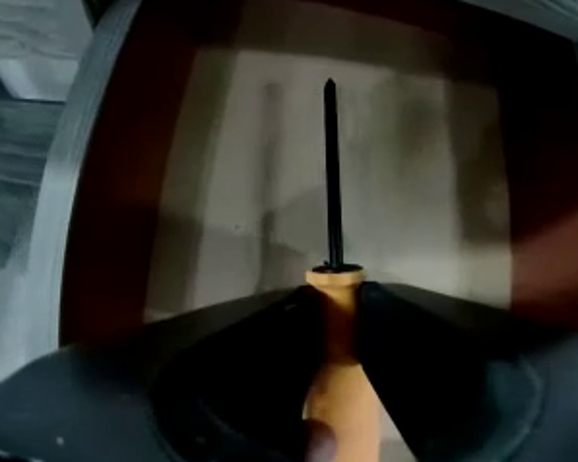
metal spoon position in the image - Not in frame
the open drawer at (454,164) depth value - 130 mm
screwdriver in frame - Y
